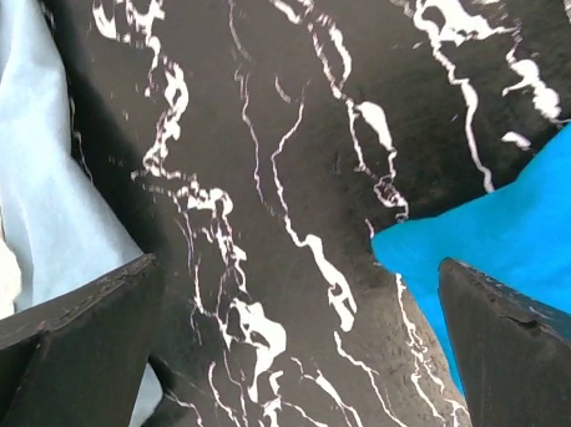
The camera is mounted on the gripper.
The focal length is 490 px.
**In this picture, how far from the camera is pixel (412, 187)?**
About 0.229 metres.

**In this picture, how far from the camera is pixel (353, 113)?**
About 0.241 metres.

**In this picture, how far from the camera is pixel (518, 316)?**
About 0.096 metres.

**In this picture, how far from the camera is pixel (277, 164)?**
About 0.263 metres.

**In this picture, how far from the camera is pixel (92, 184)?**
About 0.302 metres.

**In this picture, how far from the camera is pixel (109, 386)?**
About 0.110 metres.

